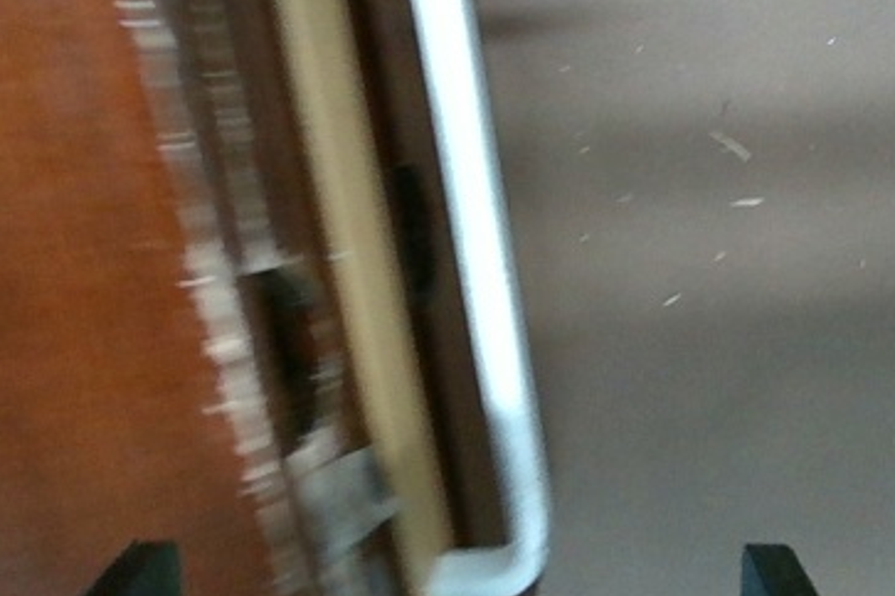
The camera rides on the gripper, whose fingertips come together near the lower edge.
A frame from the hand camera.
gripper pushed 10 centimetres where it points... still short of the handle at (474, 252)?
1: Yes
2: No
2
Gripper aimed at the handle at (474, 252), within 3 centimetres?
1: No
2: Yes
1
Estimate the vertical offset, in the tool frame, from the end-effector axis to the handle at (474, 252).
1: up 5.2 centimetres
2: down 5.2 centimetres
1
